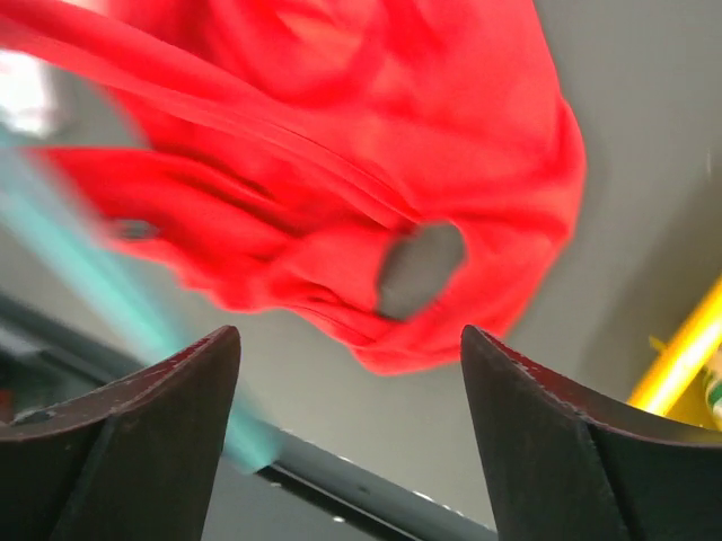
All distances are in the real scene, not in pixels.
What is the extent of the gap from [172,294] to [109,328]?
7.6cm

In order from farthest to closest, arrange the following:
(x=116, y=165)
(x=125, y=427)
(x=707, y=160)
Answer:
(x=116, y=165)
(x=707, y=160)
(x=125, y=427)

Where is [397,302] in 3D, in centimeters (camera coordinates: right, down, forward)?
(2.4, 1.8, 28.8)

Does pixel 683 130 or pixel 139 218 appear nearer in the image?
pixel 683 130

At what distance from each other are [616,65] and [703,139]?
0.060 m

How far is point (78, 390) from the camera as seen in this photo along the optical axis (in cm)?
38.8

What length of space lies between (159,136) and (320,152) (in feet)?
0.433

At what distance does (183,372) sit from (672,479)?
91 millimetres

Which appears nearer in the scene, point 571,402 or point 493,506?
point 571,402

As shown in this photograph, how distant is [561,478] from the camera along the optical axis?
76 millimetres

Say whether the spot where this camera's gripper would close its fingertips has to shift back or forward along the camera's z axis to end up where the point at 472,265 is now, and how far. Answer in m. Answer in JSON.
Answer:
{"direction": "forward", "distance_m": 0.096}

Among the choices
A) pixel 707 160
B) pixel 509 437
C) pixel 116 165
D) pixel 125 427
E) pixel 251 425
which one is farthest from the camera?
pixel 251 425

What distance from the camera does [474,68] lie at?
0.231 m

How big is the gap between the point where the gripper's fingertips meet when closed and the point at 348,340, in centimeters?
13.1

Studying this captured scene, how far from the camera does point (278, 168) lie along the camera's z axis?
28.8 centimetres

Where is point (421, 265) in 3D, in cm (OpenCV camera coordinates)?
(3.8, -0.6, 28.2)

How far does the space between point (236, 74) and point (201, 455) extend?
0.234 metres

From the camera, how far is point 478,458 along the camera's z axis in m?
0.272

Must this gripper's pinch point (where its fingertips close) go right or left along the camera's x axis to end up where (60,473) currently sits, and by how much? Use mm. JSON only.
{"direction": "left", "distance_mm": 36}

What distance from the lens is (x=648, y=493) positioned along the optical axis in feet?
0.177

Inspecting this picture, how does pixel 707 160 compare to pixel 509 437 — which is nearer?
pixel 509 437

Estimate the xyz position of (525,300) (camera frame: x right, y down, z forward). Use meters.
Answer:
(0.094, 0.015, 0.251)

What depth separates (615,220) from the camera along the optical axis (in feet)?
0.803

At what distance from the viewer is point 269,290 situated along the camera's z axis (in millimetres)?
279

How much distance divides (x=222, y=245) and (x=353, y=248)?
94mm

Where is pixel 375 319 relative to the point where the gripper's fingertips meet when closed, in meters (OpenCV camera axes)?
(0.013, 0.009, 0.132)

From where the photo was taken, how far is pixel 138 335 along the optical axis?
36.3 centimetres
